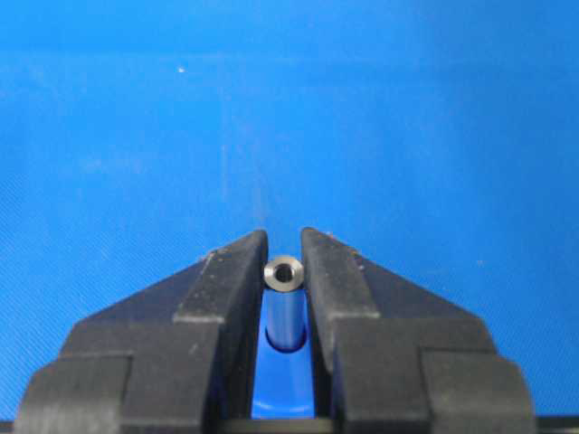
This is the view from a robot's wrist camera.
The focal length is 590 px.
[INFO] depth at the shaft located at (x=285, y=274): 15.4 cm
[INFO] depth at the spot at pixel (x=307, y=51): 31.4 cm
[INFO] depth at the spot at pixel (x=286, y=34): 31.9 cm
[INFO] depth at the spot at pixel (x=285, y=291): 15.0 cm
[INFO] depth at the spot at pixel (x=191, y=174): 26.8 cm
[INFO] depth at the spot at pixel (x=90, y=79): 28.9 cm
